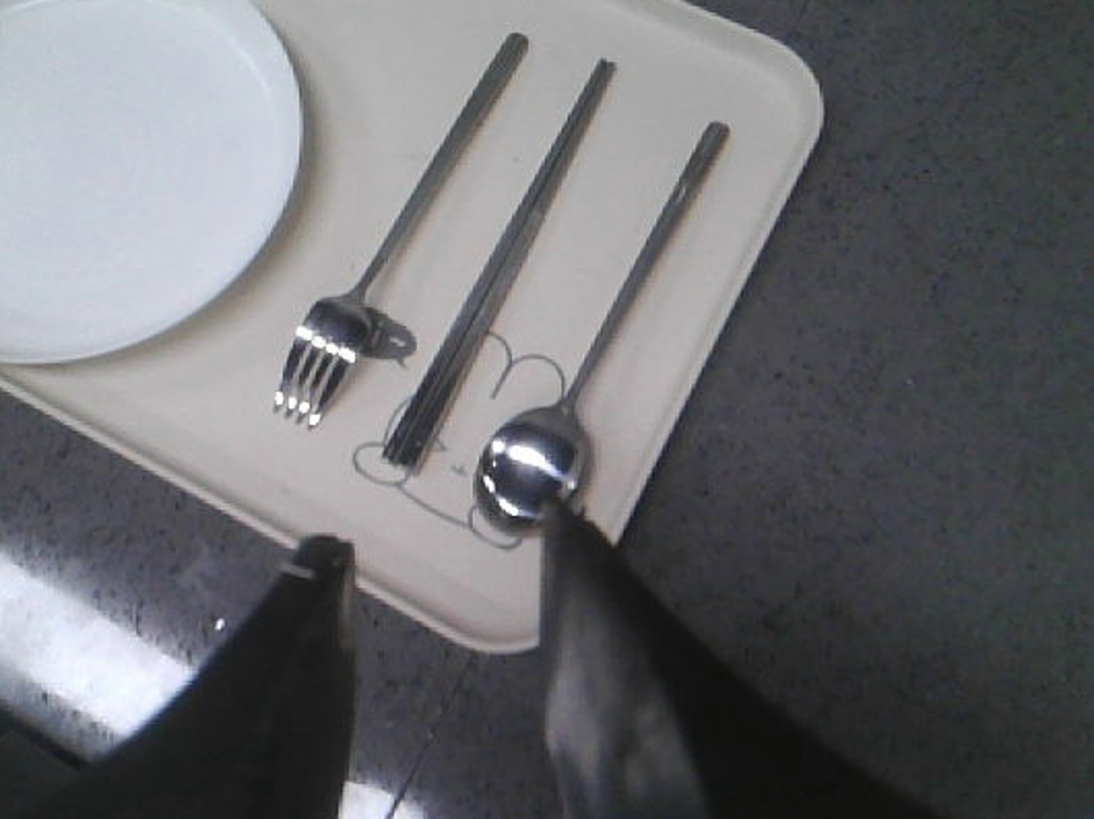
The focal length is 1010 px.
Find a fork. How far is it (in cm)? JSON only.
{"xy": [341, 329], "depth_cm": 36.7}
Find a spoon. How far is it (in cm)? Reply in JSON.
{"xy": [533, 463], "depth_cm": 35.2}
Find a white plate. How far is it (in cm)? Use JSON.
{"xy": [65, 143], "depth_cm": 40.7}
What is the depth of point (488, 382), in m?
0.37
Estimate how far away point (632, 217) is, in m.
0.39
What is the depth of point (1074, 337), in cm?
37.4
